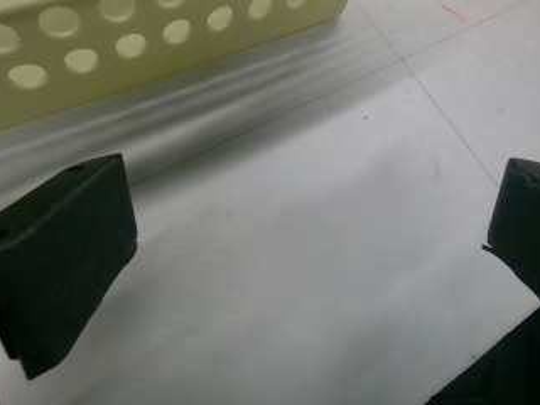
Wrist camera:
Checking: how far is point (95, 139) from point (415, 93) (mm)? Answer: 126
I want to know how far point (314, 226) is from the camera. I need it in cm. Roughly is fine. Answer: 13
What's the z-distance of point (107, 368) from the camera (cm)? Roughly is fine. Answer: 11
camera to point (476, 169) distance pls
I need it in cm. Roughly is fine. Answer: 14
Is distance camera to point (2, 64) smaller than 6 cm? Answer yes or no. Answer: no
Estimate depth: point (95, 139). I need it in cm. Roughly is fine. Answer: 13
